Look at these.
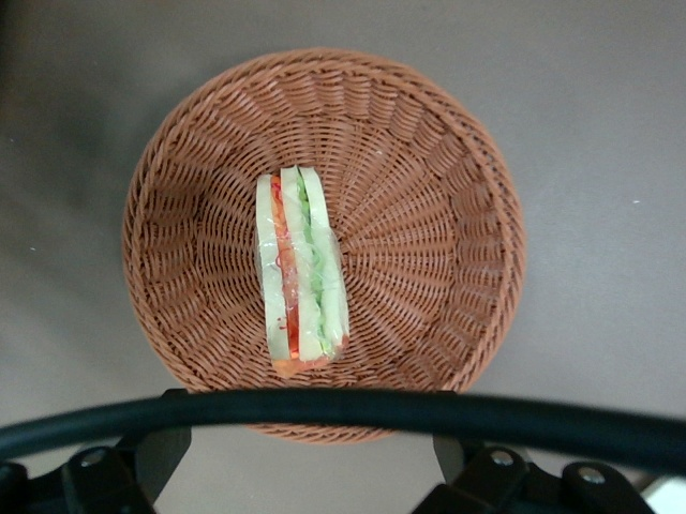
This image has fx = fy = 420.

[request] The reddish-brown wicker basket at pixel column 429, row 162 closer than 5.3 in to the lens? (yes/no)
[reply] No
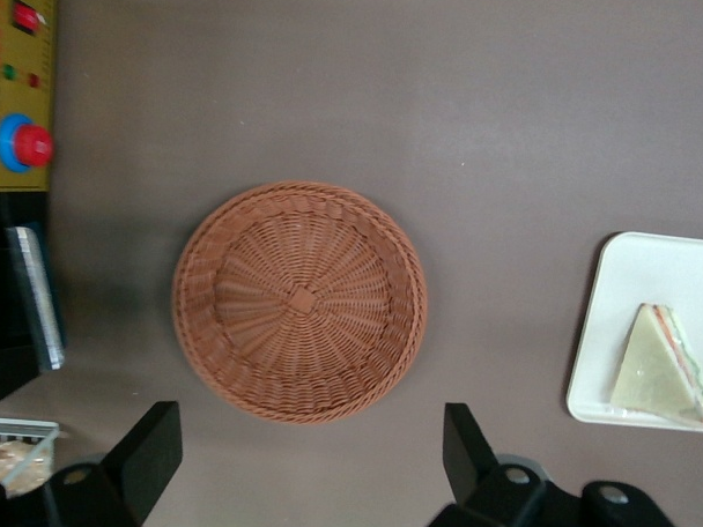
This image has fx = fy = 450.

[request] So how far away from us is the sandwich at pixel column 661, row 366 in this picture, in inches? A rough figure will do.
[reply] The camera depth at the sandwich at pixel column 661, row 366 is 24 in.
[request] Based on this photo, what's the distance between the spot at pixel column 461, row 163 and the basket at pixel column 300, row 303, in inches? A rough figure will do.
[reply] The basket at pixel column 300, row 303 lies at a distance from the spot at pixel column 461, row 163 of about 10 in.
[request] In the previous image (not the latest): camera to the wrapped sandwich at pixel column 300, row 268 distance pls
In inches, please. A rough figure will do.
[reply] The wrapped sandwich at pixel column 300, row 268 appears at a camera distance of 10 in.
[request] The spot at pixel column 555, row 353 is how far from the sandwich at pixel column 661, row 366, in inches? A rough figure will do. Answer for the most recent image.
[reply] The distance of the sandwich at pixel column 661, row 366 from the spot at pixel column 555, row 353 is about 6 in.
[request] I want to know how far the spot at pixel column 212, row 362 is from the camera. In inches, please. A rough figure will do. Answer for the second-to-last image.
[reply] The range from the camera to the spot at pixel column 212, row 362 is 14 in.
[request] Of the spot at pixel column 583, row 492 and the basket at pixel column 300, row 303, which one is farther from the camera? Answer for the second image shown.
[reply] Measured from the camera, the farther of the basket at pixel column 300, row 303 and the spot at pixel column 583, row 492 is the basket at pixel column 300, row 303.
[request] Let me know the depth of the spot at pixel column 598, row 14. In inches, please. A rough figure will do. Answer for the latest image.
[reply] The spot at pixel column 598, row 14 sits 20 in from the camera.
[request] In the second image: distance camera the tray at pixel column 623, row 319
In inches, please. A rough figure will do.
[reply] In camera coordinates, the tray at pixel column 623, row 319 has a depth of 23 in.
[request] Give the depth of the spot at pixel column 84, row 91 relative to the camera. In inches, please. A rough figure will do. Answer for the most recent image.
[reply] Along the camera's viewing axis, the spot at pixel column 84, row 91 is 20 in out.
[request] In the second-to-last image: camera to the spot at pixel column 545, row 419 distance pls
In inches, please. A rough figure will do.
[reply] The spot at pixel column 545, row 419 has a depth from the camera of 4 in.
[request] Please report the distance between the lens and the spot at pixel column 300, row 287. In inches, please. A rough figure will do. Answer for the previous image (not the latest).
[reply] From where the picture was taken, the spot at pixel column 300, row 287 is about 10 in away.
